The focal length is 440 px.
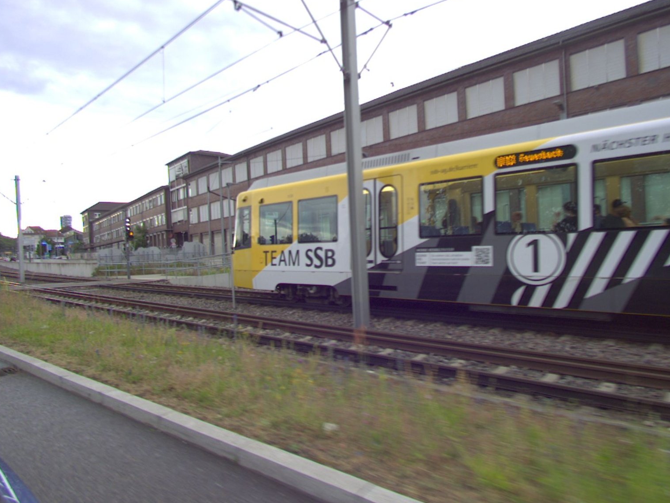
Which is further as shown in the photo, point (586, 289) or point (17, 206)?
point (17, 206)

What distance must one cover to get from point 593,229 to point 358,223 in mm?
4626

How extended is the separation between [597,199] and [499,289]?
2.26m

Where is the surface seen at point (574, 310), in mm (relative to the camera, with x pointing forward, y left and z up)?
(7482, -4141, -993)

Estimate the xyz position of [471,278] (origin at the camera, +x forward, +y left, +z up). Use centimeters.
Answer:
(865, -272, -53)

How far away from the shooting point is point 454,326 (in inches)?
370

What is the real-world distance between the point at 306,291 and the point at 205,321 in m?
2.74

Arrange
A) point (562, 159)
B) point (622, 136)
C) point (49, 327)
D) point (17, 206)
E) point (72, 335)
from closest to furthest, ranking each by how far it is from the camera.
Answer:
point (622, 136) < point (562, 159) < point (72, 335) < point (49, 327) < point (17, 206)

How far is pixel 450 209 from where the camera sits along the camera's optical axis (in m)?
11.1

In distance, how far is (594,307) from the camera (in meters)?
7.21

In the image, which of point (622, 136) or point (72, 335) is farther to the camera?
point (72, 335)

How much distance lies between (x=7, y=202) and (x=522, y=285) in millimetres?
35827

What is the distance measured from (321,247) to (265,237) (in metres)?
2.79

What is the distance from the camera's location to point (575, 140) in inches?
292

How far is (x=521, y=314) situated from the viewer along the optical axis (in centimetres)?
814

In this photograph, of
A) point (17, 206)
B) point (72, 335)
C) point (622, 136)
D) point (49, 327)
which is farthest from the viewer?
point (17, 206)

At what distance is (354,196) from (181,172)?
75885mm

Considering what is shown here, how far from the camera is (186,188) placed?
248 ft

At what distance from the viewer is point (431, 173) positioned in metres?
9.26

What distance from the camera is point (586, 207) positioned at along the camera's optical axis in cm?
730

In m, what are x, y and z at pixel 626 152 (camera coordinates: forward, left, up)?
(6.90, -4.66, 1.54)

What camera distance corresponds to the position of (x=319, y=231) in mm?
12840
